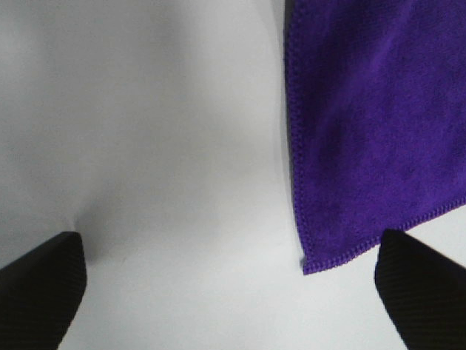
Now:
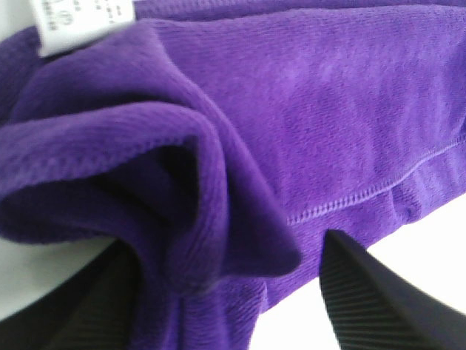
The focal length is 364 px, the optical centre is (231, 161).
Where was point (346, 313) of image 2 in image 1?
on the gripper
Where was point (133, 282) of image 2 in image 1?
on the gripper
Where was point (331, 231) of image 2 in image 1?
on the gripper
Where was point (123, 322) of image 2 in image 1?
on the gripper
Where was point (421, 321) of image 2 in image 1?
on the gripper
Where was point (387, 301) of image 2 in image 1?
on the gripper
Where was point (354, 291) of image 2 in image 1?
on the gripper
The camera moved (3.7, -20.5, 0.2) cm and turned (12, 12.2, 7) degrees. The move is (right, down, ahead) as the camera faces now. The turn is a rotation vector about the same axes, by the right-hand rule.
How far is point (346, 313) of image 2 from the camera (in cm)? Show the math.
Same point in image 1: it moves with the camera, so can't triangulate
Depth by eye ≈ 9.9 cm
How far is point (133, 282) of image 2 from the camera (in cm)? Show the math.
Same point in image 1: it moves with the camera, so can't triangulate
Depth by eye ≈ 10.6 cm
